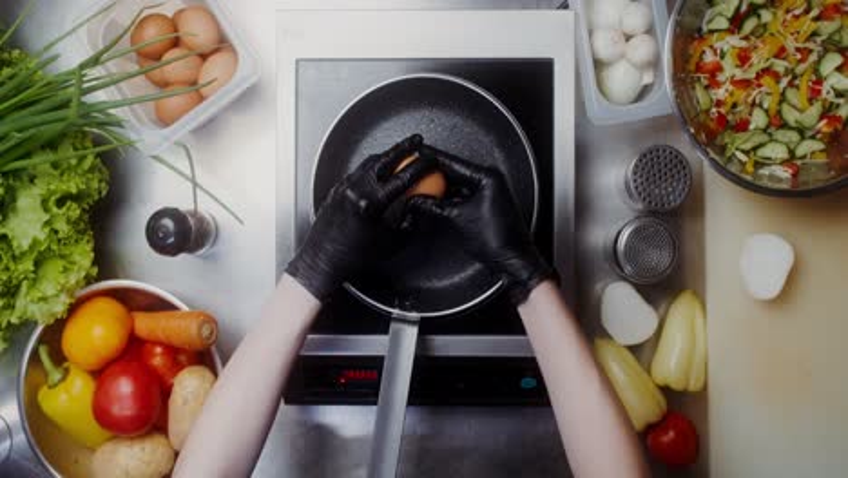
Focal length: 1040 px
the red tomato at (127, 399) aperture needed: 76 millimetres
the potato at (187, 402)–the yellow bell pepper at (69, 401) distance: 127 millimetres
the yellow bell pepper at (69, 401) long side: 119 millimetres
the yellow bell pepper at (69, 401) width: 62 millimetres
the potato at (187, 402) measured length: 87 millimetres
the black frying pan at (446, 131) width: 259 millimetres
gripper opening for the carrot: 37 millimetres
